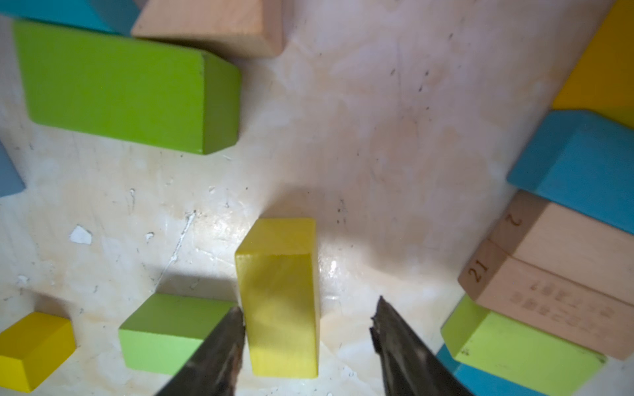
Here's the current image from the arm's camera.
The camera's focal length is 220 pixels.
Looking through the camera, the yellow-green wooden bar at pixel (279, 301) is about 0.086 metres away.
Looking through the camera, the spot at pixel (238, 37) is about 0.068 metres away.
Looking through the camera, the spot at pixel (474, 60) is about 0.086 metres away.
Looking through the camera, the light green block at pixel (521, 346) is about 0.101 metres away.
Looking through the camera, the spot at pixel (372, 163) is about 0.099 metres away.
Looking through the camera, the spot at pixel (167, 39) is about 0.068 metres away.
